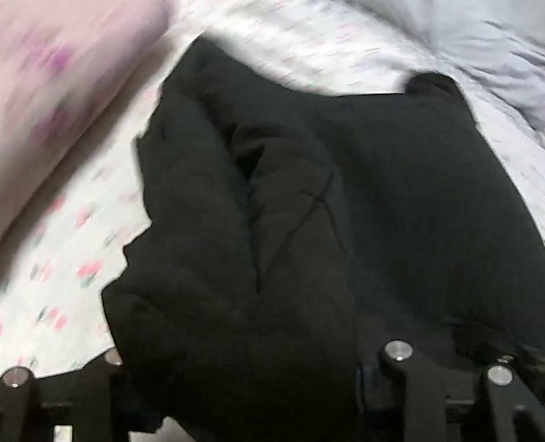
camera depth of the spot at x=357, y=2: 24.3 inches
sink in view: No
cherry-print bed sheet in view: Yes
